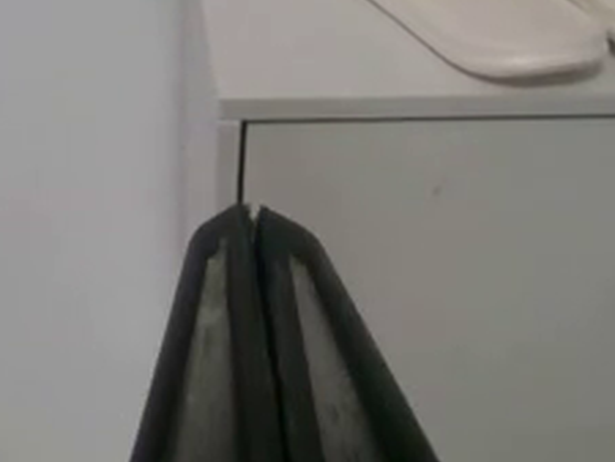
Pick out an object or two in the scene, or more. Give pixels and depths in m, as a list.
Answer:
- white cabinet [485,321]: 0.381 m

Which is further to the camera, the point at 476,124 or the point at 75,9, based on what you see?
the point at 75,9

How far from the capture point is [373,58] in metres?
0.33

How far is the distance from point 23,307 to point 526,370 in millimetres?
374

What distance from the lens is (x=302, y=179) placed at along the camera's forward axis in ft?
1.04

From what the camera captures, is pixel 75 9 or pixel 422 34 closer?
pixel 422 34

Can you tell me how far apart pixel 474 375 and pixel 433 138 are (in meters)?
0.13

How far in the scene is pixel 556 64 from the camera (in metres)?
0.32

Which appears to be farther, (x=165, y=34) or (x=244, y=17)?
(x=165, y=34)

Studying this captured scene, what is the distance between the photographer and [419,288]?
1.187 ft

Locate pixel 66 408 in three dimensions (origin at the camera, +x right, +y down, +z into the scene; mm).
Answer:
(-195, 143, 691)

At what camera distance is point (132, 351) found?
2.183 ft

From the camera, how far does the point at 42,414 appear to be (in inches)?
27.09

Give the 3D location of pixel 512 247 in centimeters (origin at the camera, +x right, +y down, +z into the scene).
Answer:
(7.7, 0.7, 36.0)

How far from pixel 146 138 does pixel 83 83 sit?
5.4 cm

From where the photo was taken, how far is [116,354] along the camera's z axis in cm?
66.4

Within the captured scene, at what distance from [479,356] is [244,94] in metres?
0.17

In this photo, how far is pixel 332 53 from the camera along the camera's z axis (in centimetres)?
32.9
